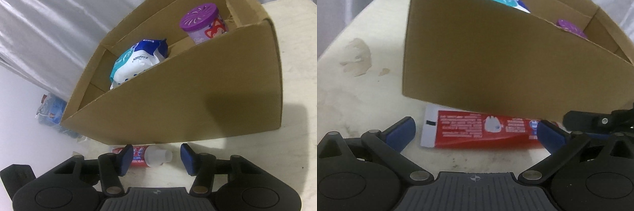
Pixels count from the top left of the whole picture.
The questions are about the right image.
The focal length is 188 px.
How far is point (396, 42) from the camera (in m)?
0.207
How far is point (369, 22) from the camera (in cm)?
21.5
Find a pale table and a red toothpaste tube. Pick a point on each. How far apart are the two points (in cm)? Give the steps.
Pale table: at (336, 92), depth ≈ 14.1 cm
Red toothpaste tube: at (483, 132), depth ≈ 15.2 cm
Difference in the image plane ≈ 14.0 cm
Depth difference = 15.2 - 14.1 = 1.1 cm
Distance = √(difference in the image plane² + depth difference²) = √(14.0² + 1.1²) = 14.0 cm
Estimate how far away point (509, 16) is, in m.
0.099
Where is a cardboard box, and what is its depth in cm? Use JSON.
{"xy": [501, 61], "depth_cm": 12.4}
